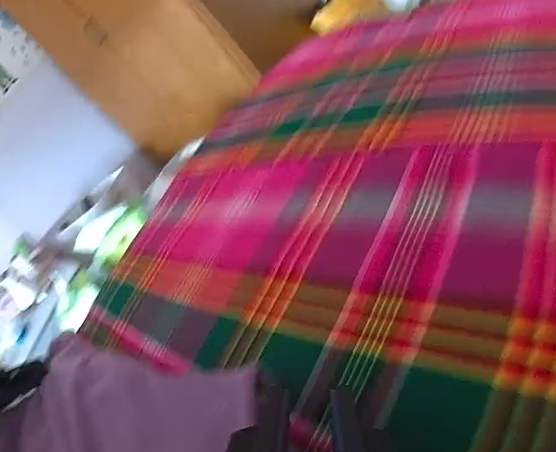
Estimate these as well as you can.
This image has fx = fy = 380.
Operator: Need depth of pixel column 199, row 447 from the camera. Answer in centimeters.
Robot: 15 centimeters
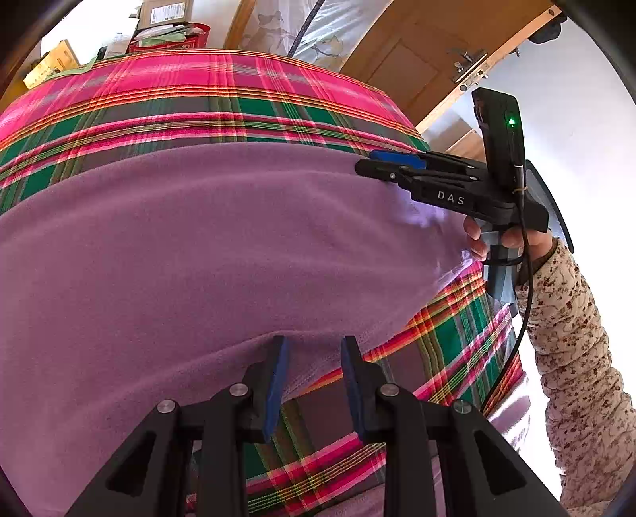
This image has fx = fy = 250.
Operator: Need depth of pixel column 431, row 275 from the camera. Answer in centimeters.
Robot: 20 centimeters
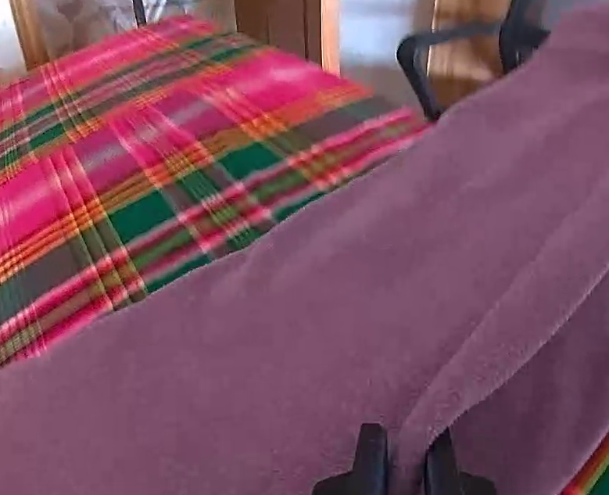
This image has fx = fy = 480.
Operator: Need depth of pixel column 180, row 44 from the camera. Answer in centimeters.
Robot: 53 centimeters
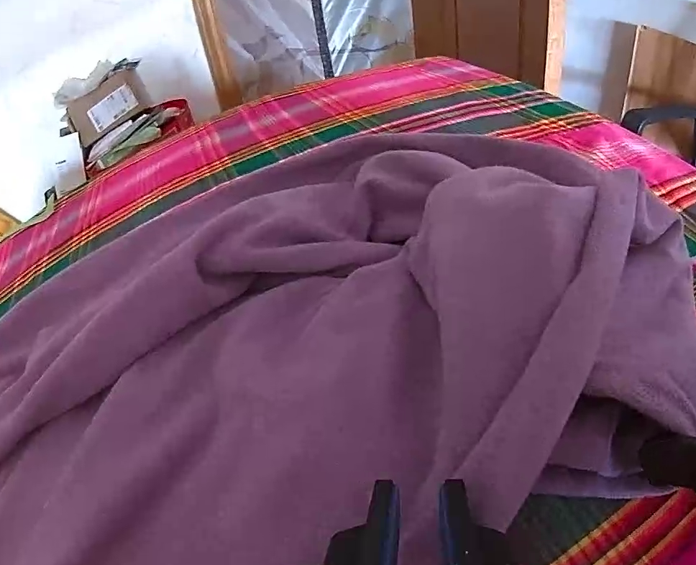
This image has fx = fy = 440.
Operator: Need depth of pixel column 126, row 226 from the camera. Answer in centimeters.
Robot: 36 centimeters
